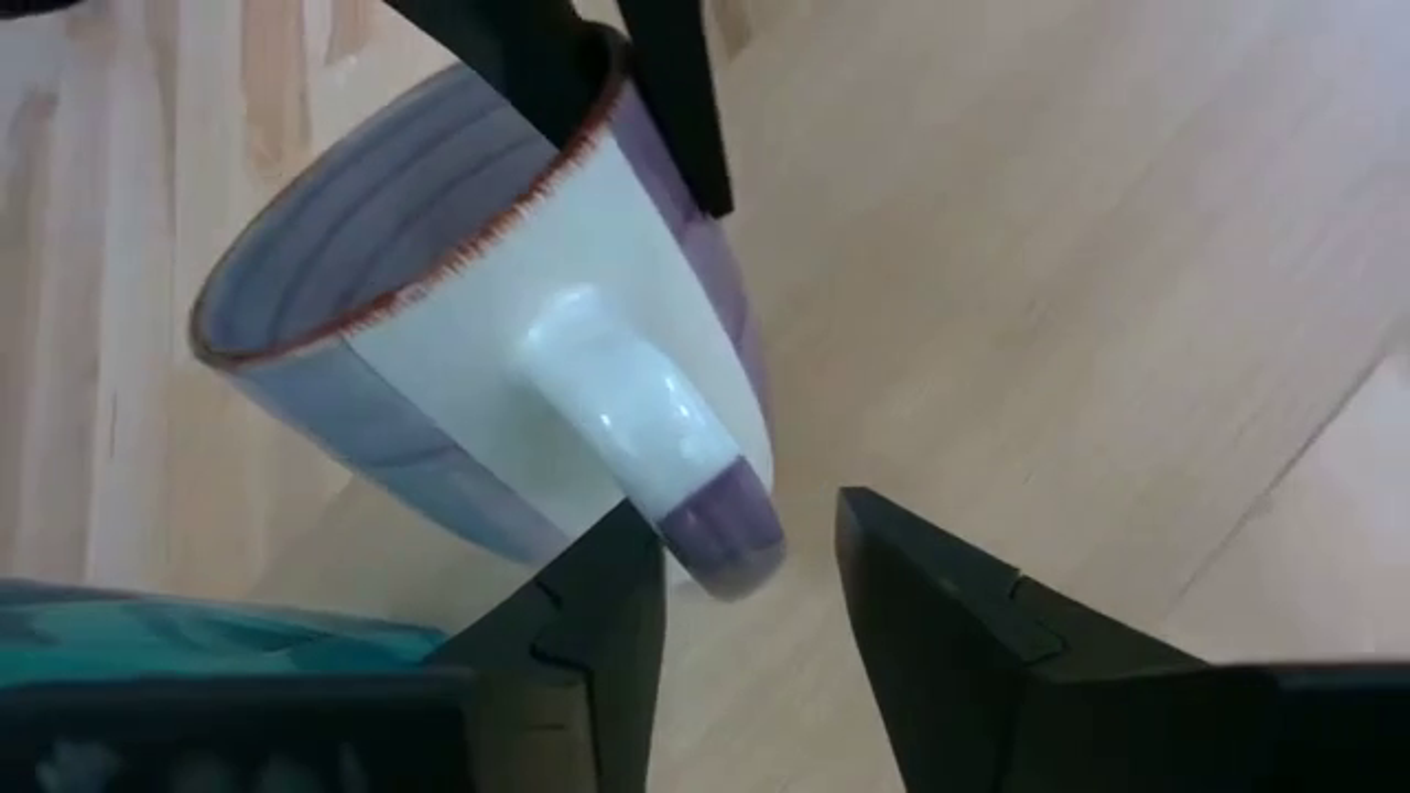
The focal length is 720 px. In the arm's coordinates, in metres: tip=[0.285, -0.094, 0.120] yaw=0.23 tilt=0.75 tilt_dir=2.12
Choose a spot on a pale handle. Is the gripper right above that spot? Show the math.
Pale handle: at (628, 426)
Where the gripper would land: (770, 516)
Offset right in the picture ~ -0.013 m
Offset up in the picture ~ 0.007 m
Picture right, in the arm's axes = (cos(yaw), sin(yaw)) = (cos(0.23), sin(0.23)) = (0.974, 0.228)
Picture up, in the arm's axes = (-sin(yaw), cos(yaw)) = (-0.228, 0.974)
Move = offset right * picture right + offset up * picture up = -0.013 * (0.974, 0.228) + 0.007 * (-0.228, 0.974) = (-0.014, 0.004) m
Target = tip + move = (0.285, -0.094) + (-0.014, 0.004) = (0.271, -0.090) m
Distance to move = sqrt((-0.014)**2 + 0.004**2) = 0.015 m
Lined up (within 0.02 m)? 0.015 < 0.02, so yes
